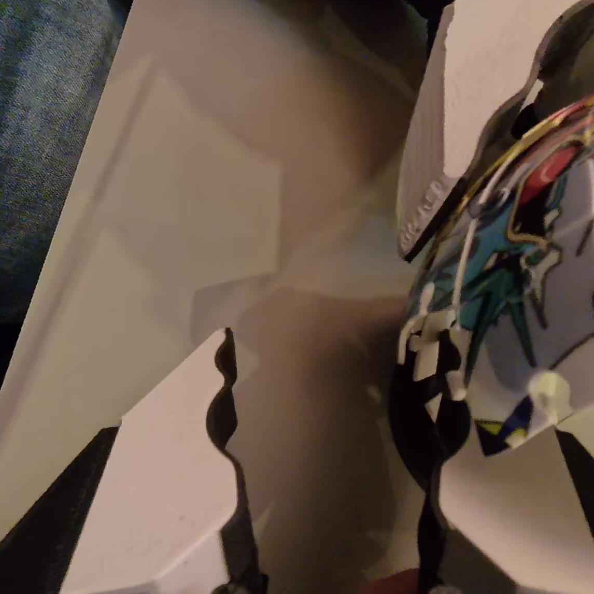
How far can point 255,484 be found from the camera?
13.8 cm

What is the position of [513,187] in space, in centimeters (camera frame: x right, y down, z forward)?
(4.1, -2.0, 8.1)

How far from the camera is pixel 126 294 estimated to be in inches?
6.62

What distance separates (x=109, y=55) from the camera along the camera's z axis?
0.892ft

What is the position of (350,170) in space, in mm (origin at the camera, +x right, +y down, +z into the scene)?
(26, -55, 204)

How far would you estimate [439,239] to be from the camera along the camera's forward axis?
10.5cm

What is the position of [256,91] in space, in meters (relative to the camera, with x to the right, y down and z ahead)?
(-0.017, -0.092, 0.220)

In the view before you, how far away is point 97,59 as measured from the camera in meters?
0.265

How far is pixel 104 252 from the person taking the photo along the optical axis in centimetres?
17.5

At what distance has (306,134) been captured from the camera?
0.211 meters

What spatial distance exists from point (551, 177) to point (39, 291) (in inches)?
6.58

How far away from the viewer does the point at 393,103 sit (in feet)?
0.739

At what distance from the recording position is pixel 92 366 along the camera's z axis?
6.07 inches
